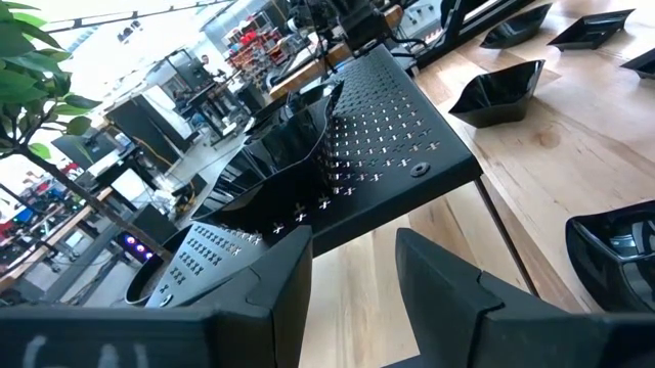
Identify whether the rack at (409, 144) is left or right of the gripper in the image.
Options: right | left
right
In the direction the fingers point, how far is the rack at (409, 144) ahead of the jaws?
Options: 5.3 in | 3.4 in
3.4 in
